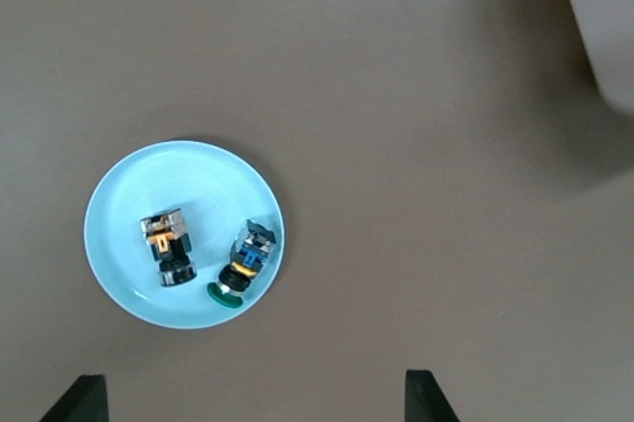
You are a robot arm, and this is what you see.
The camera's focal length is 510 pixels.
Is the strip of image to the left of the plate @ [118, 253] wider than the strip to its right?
no
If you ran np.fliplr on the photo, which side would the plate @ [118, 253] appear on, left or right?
right
